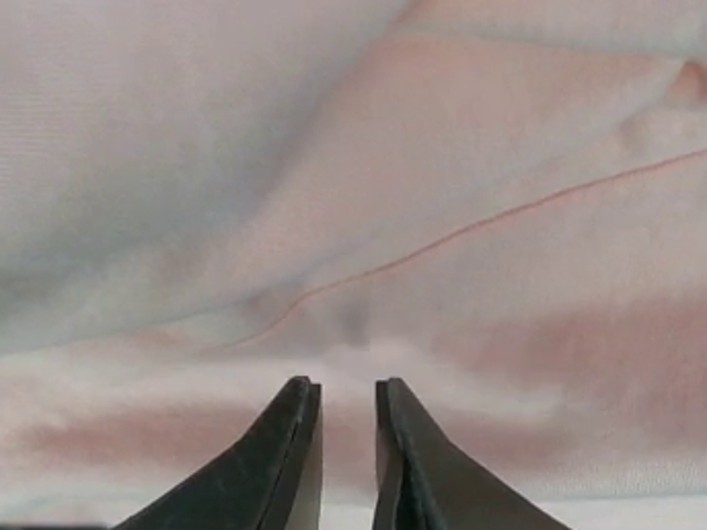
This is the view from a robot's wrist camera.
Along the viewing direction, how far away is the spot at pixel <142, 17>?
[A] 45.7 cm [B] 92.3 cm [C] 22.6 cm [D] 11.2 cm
D
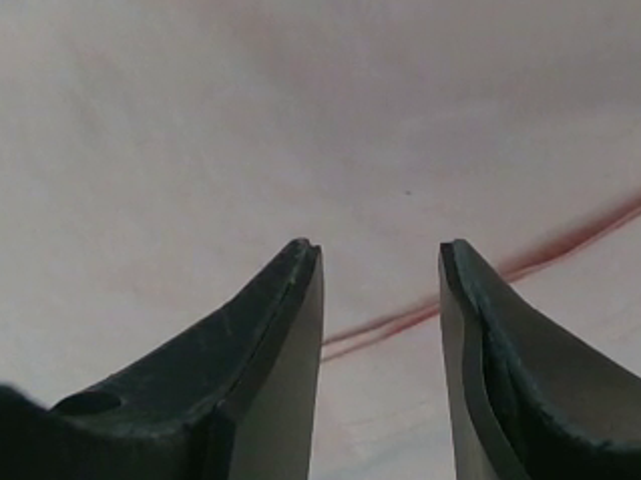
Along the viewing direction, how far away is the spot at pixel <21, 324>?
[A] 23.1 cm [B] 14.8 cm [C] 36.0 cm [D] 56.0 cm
A
